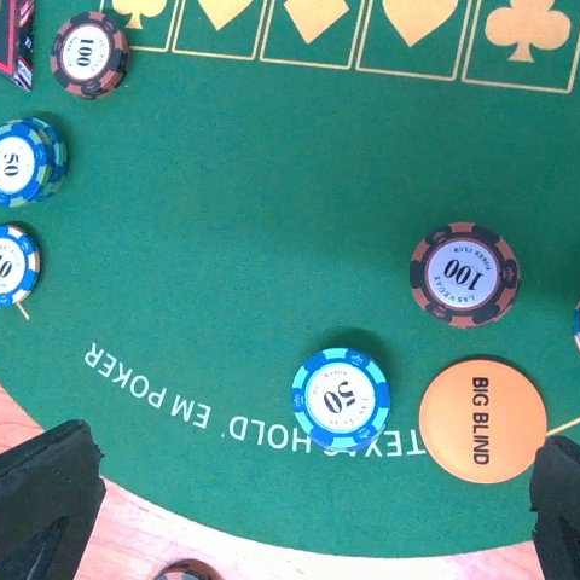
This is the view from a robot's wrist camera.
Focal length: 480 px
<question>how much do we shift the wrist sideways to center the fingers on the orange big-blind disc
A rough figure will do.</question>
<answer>About 65 millimeters to the right.</answer>
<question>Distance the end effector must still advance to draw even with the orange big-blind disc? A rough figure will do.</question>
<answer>Still 77 millimeters.</answer>
